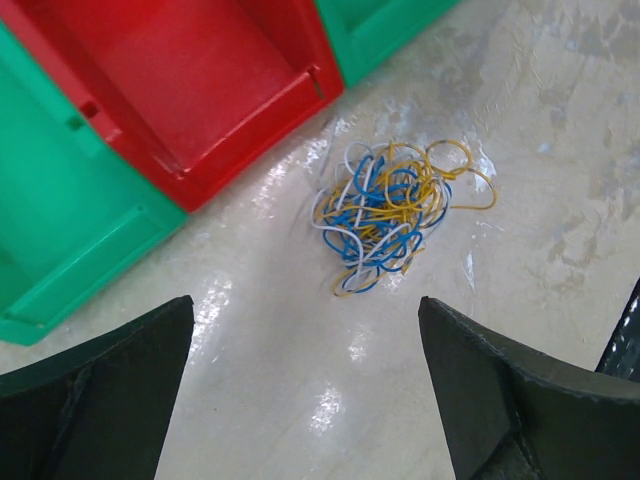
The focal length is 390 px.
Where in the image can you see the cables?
(391, 212)

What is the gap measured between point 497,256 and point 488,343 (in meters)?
0.195

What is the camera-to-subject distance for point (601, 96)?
27.7 cm

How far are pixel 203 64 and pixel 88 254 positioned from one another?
14.0cm

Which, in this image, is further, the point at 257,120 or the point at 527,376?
the point at 257,120

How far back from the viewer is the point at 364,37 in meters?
0.218

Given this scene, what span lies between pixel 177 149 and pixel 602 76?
30.2 centimetres

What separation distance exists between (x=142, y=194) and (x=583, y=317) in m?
0.303

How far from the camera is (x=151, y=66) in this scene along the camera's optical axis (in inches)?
9.90

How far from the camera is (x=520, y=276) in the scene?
0.275 meters

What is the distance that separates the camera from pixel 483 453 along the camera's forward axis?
3.62 inches

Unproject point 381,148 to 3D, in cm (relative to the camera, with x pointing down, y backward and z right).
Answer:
(-6.5, -26.6, 3.8)

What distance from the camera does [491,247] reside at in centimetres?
27.3

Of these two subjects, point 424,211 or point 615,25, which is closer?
point 424,211

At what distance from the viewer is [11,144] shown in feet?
0.813

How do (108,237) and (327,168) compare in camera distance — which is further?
(327,168)

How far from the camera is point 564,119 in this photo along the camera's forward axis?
0.903ft

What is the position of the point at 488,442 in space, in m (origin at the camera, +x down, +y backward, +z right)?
(0.046, -0.089, 0.038)
